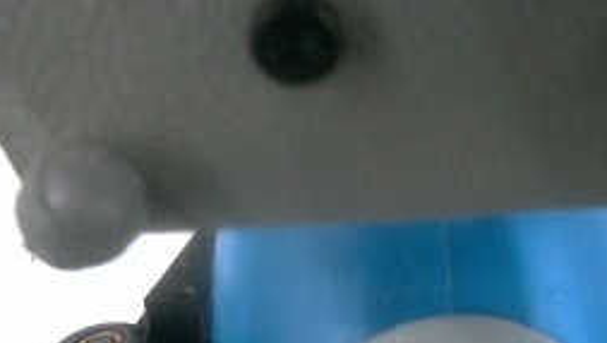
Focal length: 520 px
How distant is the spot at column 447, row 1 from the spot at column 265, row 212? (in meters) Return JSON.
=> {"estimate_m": 0.024}
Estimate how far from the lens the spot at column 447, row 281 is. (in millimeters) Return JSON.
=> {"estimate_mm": 63}
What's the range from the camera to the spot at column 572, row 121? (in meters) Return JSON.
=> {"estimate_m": 0.043}
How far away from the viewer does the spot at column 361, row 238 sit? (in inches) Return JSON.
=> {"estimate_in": 2.6}
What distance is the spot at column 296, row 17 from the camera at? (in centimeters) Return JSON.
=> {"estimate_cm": 4.0}
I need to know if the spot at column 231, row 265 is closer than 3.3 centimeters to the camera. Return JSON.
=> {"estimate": false}
